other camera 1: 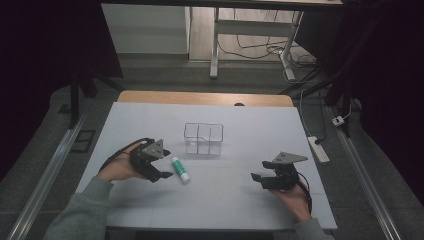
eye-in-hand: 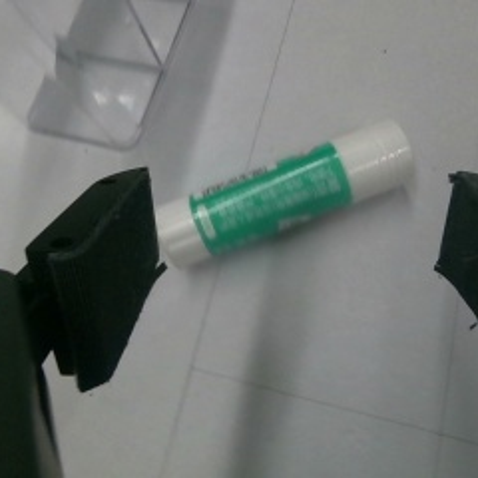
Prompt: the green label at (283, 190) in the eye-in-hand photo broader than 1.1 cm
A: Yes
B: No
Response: A

